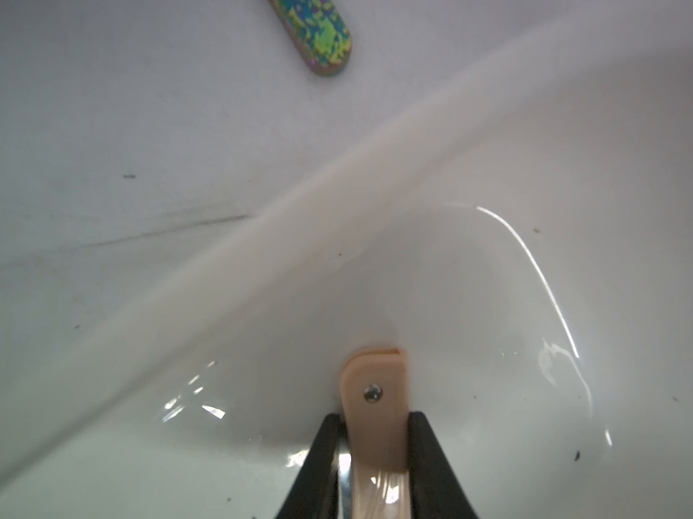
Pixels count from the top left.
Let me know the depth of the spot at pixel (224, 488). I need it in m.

About 0.093 m.

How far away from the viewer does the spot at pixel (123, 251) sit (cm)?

About 8.0 cm.

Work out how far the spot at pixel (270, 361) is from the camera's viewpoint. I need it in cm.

About 8.9 cm.

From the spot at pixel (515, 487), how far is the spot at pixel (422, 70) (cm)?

About 14.3 cm.

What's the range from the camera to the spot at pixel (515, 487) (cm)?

About 11.0 cm.

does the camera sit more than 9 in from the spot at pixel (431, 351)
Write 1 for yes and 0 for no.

0

